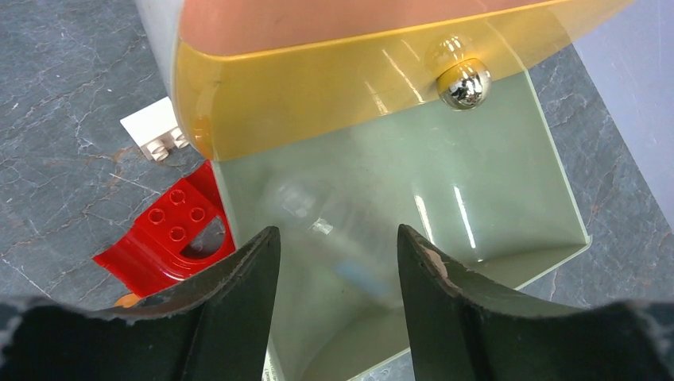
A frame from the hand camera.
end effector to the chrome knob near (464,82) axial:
46mm
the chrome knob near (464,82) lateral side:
Right
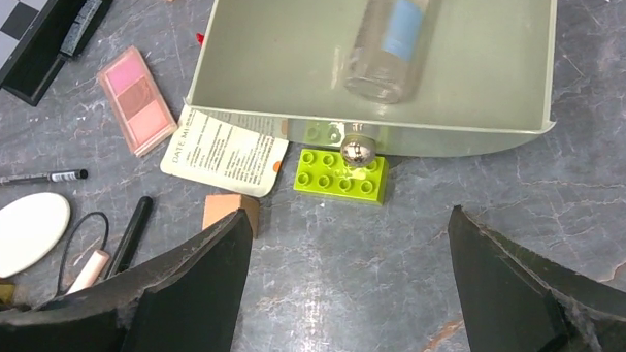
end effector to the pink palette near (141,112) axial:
210mm
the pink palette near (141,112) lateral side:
Left
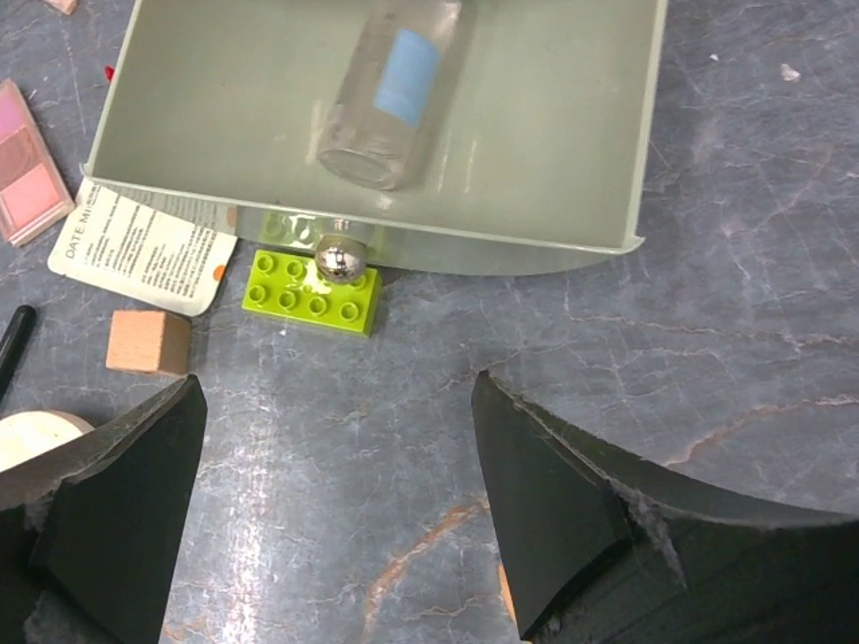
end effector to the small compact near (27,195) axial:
194mm
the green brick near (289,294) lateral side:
Left
